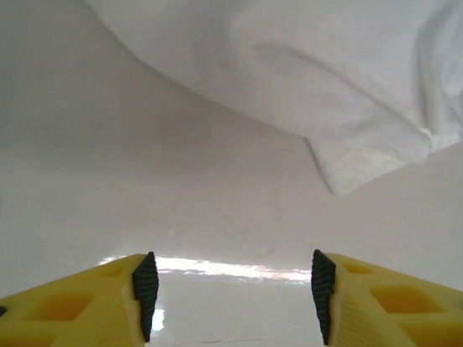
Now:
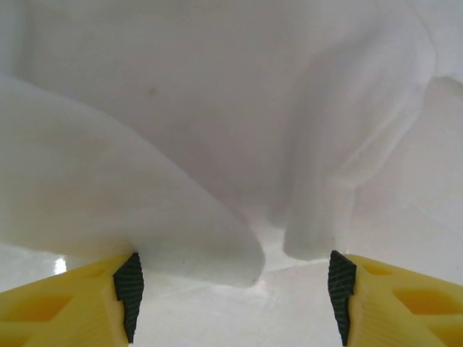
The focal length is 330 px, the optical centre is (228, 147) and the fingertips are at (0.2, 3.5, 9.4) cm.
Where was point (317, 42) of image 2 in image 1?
[419, 16]
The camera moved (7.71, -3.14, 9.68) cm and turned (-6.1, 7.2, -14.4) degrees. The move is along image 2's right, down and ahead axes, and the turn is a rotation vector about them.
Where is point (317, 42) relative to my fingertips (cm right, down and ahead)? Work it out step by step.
In image 1: (419, 16)
Lens distortion: small
Corrected for the turn = (419, 16) rotated by (6.1, -7.2, 14.4) degrees = (403, 31)
Disparity in x = 403 − 317 = 86 px
Pixels from centre = 403 − 228 = 175 px
Depth = (focal length × move right − pixels from centre × move ahead) / disparity = (330 × 7.71 − 175 × 9.68) / 86 = (2544.3 − 1694) / 86 = 850.3 / 86 = 9.9 cm
Right of the camera = (x − centre x) × depth / focal length = (317 − 228) × 9.9 / 330 = 2.7 cm
Down from the camera = (y − centre y) × depth / focal length = (42 − 147) × 9.9 / 330 = -3.1 cm
Offset = (right, down, depth) − fingertips = (2.7, -3.1, 9.9) − (0.2, 3.5, 9.4) = (2.5, -6.6, 0.5) cm
Would closing now pinch that exact spot? no
